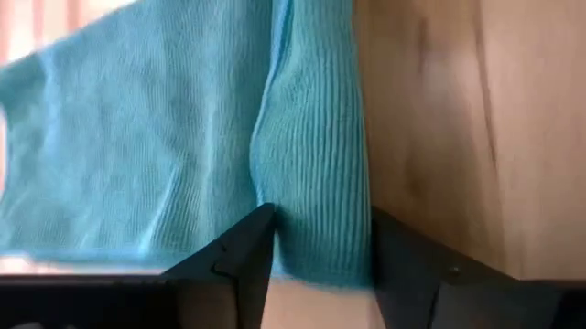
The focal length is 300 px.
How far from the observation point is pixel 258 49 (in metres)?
0.12

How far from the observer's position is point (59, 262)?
0.16 metres

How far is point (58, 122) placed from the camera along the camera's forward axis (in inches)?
6.52

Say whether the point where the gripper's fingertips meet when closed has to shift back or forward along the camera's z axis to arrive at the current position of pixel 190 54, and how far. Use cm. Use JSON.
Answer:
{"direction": "forward", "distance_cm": 2.5}

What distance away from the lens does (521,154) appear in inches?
3.69

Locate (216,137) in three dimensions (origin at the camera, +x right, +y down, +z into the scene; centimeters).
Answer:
(-3.3, -1.3, 12.5)

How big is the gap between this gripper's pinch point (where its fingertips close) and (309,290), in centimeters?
3.2

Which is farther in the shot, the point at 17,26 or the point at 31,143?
the point at 17,26

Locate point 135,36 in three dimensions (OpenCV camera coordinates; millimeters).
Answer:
(-80, -66, 147)

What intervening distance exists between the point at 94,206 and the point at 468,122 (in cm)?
17.4

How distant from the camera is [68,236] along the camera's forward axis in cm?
15.6

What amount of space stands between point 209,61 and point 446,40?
9.5 centimetres

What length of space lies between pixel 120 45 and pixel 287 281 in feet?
0.47

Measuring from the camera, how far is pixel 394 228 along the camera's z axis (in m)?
0.08

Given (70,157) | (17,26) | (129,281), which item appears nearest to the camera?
(129,281)

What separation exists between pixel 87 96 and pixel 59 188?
0.174 feet

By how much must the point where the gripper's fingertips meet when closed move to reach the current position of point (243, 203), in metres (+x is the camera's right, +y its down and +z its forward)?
(-0.031, -0.005, 0.009)

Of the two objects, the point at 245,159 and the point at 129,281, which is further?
the point at 245,159

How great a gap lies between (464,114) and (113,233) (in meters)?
0.16

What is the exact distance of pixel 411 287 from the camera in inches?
2.75

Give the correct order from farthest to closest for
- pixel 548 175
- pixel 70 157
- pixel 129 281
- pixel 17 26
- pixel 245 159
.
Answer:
pixel 17 26 → pixel 70 157 → pixel 245 159 → pixel 548 175 → pixel 129 281

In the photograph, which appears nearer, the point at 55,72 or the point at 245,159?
the point at 245,159

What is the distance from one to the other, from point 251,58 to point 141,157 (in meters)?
0.07

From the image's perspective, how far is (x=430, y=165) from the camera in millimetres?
104

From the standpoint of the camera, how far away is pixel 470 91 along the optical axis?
0.10 meters

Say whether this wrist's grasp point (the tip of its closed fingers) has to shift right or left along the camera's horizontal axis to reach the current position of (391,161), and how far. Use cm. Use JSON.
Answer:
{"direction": "right", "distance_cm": 2.5}

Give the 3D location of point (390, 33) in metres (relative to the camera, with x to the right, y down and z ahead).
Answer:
(0.036, -0.051, 0.112)
